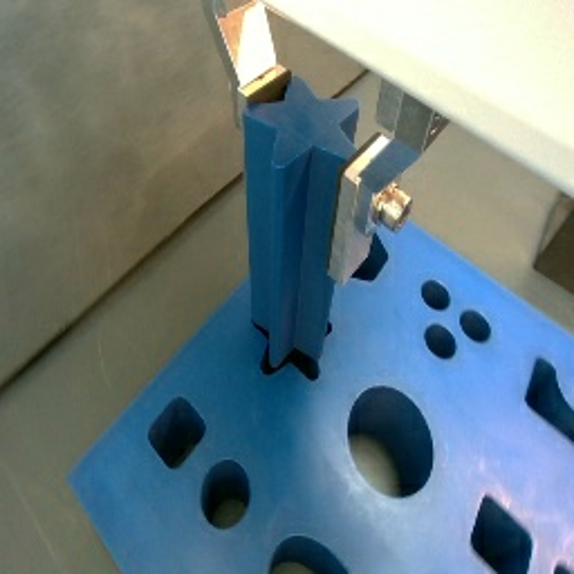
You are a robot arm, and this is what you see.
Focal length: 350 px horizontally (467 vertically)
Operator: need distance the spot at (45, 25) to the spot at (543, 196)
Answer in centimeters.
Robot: 45.9 centimeters
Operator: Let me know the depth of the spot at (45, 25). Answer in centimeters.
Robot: 23.8 centimeters
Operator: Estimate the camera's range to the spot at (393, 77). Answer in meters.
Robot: 0.081 meters
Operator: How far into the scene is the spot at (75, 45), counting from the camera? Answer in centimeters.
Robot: 24.9 centimeters
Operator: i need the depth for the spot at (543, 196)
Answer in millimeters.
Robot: 365 millimeters
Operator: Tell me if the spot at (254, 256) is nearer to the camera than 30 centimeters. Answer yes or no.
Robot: yes
